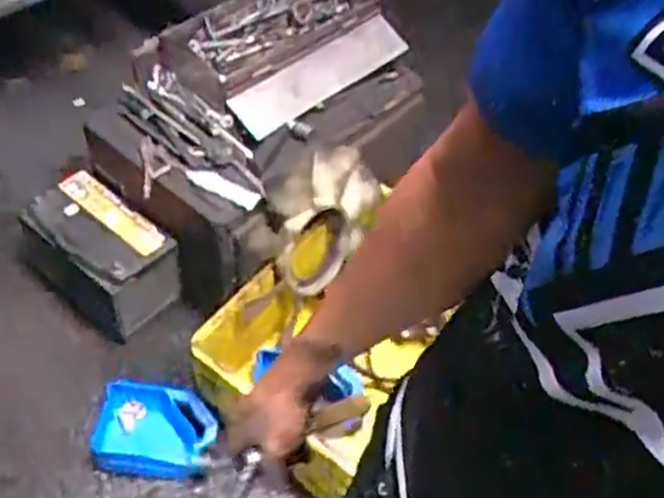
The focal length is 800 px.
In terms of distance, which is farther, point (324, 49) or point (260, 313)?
point (324, 49)

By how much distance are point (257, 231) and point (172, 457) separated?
1.471ft

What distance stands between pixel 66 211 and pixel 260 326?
1.564 feet

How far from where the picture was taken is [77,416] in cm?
158.6

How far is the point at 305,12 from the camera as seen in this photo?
6.351ft

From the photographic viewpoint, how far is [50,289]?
1636 mm

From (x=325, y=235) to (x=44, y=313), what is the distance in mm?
599

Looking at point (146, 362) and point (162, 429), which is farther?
point (146, 362)

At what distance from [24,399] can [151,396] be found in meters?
0.252

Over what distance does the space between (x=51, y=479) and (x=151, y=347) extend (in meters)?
0.321

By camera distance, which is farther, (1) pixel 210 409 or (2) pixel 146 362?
(2) pixel 146 362

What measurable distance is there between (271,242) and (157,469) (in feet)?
1.551

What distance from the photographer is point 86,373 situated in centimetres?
163.3

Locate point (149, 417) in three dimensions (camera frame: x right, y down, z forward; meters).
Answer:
(-0.352, 0.325, 1.544)

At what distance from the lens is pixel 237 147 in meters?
1.623

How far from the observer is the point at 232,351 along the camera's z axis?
60.87 inches

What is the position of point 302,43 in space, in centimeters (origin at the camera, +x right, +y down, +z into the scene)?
(-6.8, -47.8, 184.4)

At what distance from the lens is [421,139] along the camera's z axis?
5.947 feet

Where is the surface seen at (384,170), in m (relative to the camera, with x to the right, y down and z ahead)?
(0.113, -0.169, 1.717)

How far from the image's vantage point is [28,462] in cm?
151.9

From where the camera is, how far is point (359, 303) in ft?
2.067
